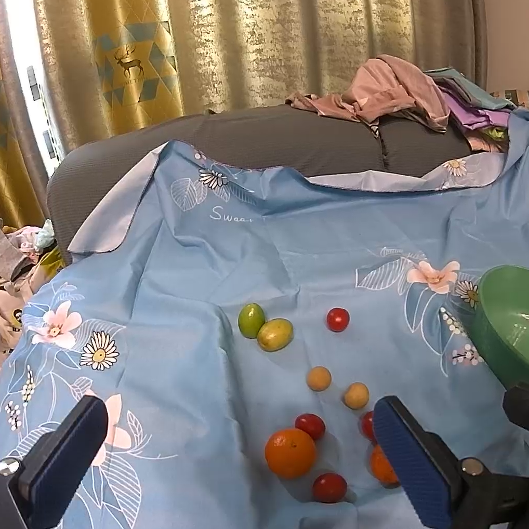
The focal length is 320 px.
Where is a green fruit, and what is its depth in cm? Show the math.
Location: (276, 332)
Endpoints: (258, 343), (292, 326)
Apparent size = sqrt((292 - 258)^2 + (343 - 326)^2) = 38 px
Real size: about 4.5 cm
Depth = focal length * real size / apparent size = 320 * 4.5 / 38 = 37.9 cm
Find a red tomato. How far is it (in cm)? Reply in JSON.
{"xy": [328, 487], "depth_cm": 23.0}
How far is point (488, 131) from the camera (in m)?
0.537
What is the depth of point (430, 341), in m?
0.348
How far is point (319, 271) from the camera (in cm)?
45.3
